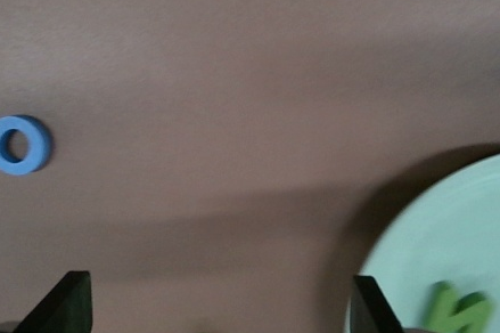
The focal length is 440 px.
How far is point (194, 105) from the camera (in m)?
0.237
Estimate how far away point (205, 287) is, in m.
0.253
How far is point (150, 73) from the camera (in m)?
0.236
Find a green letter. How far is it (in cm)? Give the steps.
Pixel: (452, 315)
Edges: (430, 302), (486, 325)
Size in the image = √((486 - 430)² + (325 - 302)²) = 61 px
Real size ≈ 3.2 cm
Distance from the camera = focal length × real size / size in the image = 440 × 3.2 / 61 = 23.1 cm
